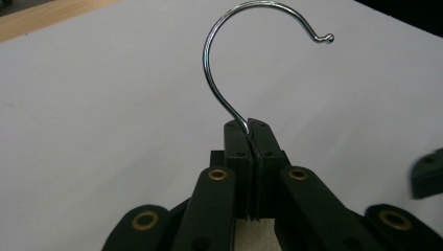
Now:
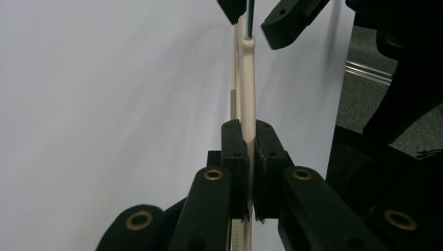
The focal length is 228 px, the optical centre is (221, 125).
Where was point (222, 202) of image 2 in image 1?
on the gripper
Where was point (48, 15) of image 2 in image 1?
[161, 36]
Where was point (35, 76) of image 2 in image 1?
[123, 112]
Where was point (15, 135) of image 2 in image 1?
[75, 191]
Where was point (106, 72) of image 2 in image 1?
[204, 133]
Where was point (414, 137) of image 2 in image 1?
out of view
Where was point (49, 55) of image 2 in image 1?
[147, 88]
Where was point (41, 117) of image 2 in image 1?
[111, 175]
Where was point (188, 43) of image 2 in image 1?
[317, 121]
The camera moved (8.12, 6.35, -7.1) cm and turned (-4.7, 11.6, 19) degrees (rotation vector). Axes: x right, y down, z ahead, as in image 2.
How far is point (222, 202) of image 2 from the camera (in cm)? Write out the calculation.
In image 1: it moves with the camera, so can't triangulate
Depth by eye: about 6.0 cm
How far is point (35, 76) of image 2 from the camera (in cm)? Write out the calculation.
In image 1: (123, 112)
Lens distortion: small
Corrected for the turn = (123, 112) rotated by (4.7, -11.6, -19) degrees = (61, 136)
Parallax in y = 136 - 76 = 60 px
Pixels from centre = 136 - 125 = 11 px
Depth = (focal length * move down - pixels from centre * move ahead) / parallax = (228 * 6.35 - 11 * (-7.1)) / 60 = (1447.8 - (-78.1)) / 60 = 1525.9 / 60 = 25.4 cm
